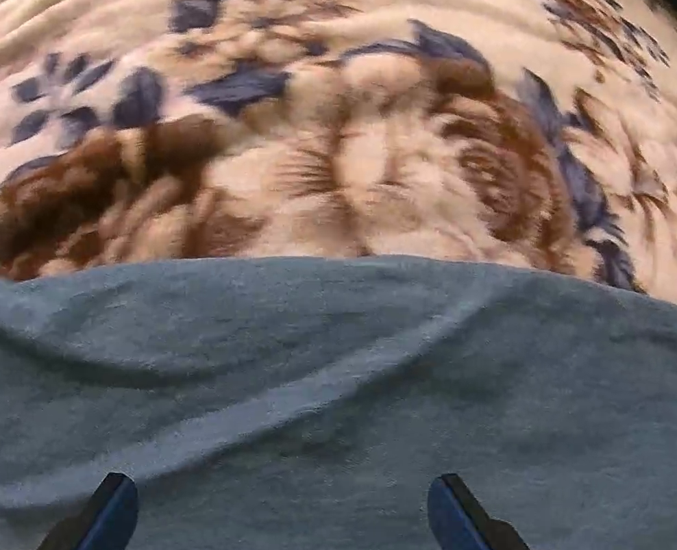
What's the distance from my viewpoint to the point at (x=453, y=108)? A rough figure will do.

26 cm

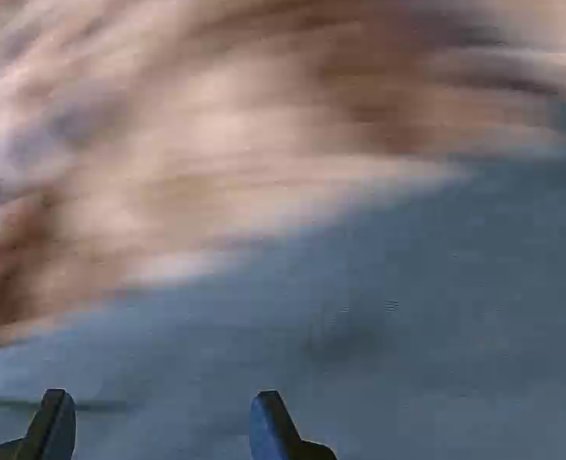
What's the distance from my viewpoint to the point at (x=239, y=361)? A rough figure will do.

14 cm

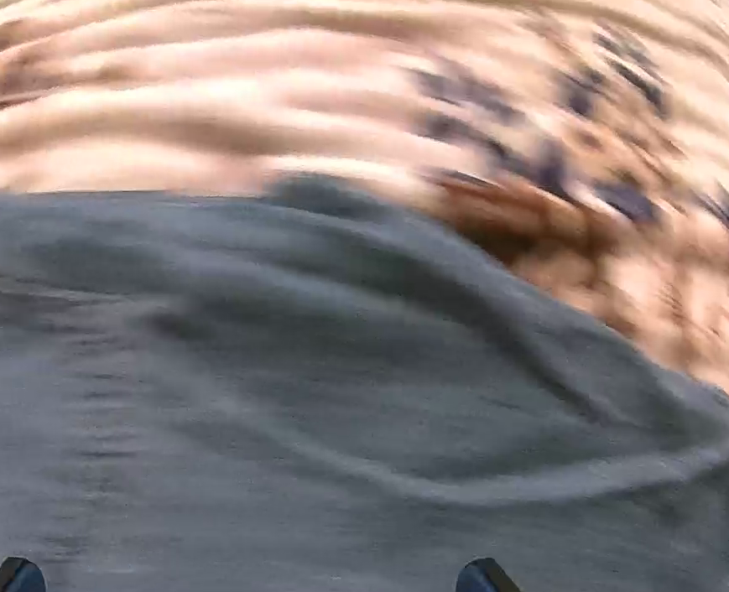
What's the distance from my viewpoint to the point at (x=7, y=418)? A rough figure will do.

18 cm

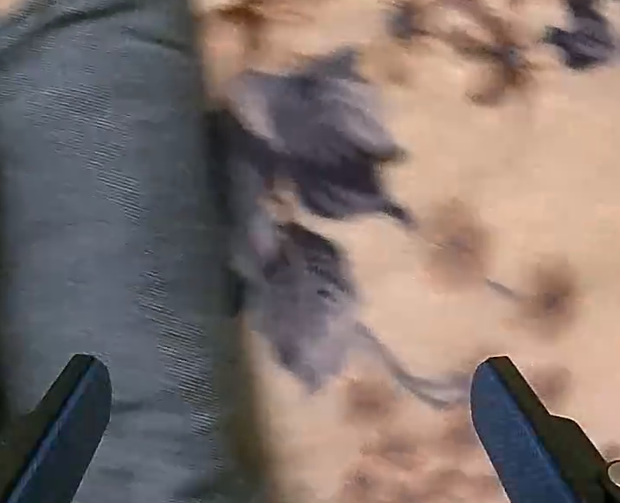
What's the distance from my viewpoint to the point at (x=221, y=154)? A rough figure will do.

17 cm

